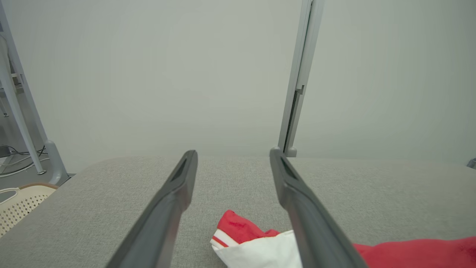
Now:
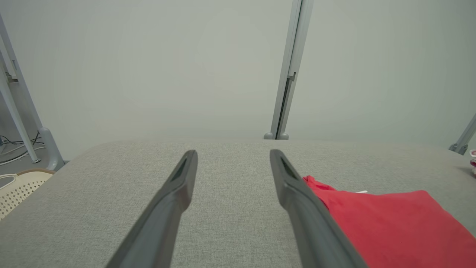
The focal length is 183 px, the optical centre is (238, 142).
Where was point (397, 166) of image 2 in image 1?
[418, 190]
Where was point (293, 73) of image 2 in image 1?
[301, 86]
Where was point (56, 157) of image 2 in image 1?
[60, 171]
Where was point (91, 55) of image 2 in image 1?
[97, 69]
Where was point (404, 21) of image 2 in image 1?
[417, 32]
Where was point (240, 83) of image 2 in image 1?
[246, 97]
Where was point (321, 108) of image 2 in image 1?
[330, 122]
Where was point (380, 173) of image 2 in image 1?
[401, 199]
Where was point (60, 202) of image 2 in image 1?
[50, 231]
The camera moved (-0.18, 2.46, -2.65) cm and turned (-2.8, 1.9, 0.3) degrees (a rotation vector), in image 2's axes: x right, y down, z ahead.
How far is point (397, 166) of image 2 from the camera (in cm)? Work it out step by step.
Same point in image 1: (418, 190)
Lens distortion: too large to triangulate
Depth ≈ 40.2 cm
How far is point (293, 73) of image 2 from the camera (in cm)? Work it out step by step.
Same point in image 1: (301, 86)
Lens distortion: small
With the camera's turn undone = (301, 86) rotated by (2.8, -1.9, -0.3) degrees = (295, 76)
Shift in y = 76 - 73 = 3 px, too small to triangulate
Depth ≈ 72.7 cm
